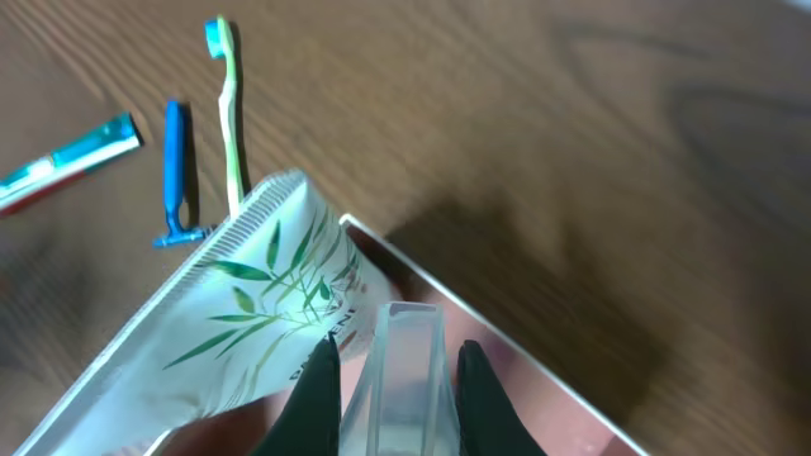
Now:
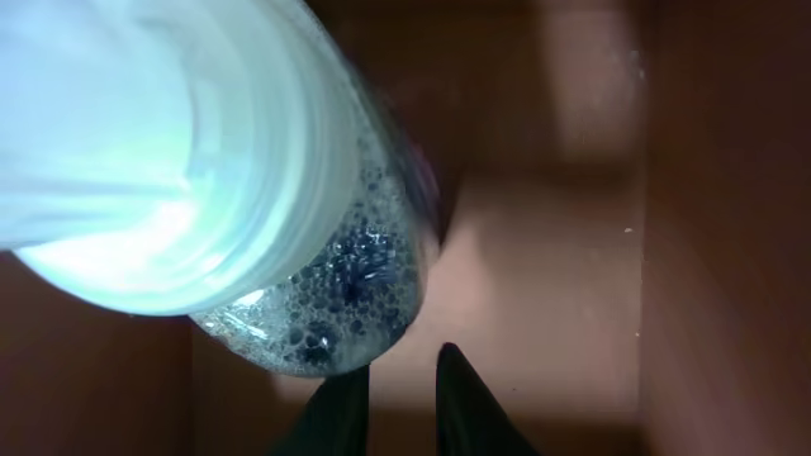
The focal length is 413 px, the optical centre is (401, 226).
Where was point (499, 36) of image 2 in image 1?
[537, 295]
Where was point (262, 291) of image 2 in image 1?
out of view
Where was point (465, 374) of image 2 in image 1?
on the gripper
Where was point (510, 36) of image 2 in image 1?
[543, 296]
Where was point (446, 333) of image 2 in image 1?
out of view
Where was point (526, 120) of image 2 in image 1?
[547, 351]
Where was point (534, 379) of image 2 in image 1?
out of view
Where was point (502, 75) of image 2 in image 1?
[535, 319]
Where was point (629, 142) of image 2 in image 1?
[609, 379]
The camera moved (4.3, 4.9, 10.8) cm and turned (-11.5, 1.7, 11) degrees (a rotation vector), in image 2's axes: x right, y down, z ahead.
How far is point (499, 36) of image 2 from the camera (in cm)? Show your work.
In image 1: (537, 295)
Lens distortion: small
With the camera's turn undone = (537, 295) rotated by (11.5, -1.7, -11) degrees = (525, 186)
Parallax in y = 186 - 36 = 150 px
Pixels from centre = 186 - 226 = -40 px
Depth = (focal length * move down - pixels from centre * move ahead) / parallax = (413 * 4.9 - (-40) * 10.8) / 150 = (2023.7 - (-432)) / 150 = 2455.7 / 150 = 16.4 cm
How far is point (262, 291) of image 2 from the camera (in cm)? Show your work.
In image 1: out of view, so can't triangulate
Estimated depth ≈ 8.1 cm
